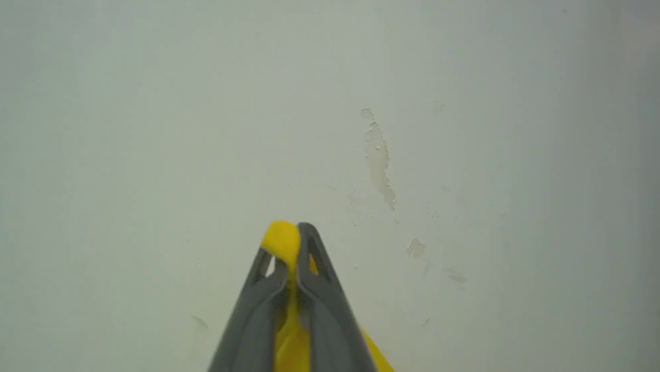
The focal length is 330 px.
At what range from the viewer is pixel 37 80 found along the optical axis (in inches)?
9.22

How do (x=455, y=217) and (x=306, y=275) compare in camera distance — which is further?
(x=455, y=217)

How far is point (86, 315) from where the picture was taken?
0.219 m

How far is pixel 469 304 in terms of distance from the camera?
306mm

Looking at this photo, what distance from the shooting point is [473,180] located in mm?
332

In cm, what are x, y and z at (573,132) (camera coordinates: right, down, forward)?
(27.3, -6.0, 38.7)

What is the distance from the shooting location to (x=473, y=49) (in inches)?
14.30

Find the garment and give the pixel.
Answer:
(291, 355)

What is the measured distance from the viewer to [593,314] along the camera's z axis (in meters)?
0.342

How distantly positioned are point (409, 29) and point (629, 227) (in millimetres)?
332

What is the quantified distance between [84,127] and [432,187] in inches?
11.87

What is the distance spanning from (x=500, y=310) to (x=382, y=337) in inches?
4.65

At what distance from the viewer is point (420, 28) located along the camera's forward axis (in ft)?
1.142

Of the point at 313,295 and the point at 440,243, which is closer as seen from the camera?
the point at 313,295

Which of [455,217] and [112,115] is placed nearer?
[112,115]

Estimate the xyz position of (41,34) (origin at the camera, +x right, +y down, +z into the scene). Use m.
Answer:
(-0.234, -0.123, 0.240)

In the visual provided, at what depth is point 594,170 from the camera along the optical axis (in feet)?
1.263

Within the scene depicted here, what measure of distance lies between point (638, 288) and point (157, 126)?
51.3 centimetres
